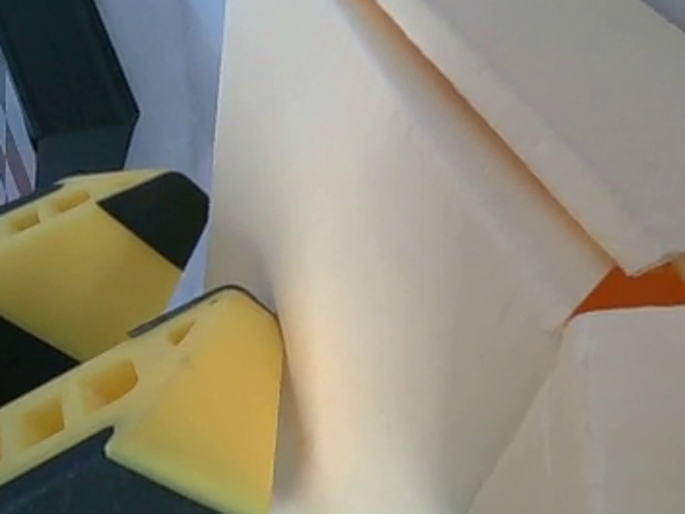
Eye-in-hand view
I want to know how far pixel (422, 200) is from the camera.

8.7 centimeters, roughly.

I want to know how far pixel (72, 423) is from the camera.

12.8 centimeters, roughly.

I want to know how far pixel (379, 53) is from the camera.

9.5 centimeters, roughly.

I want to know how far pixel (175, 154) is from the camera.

31.5 centimeters, roughly.

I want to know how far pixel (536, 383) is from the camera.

7.3 centimeters, roughly.

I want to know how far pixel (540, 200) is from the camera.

7.6 centimeters, roughly.

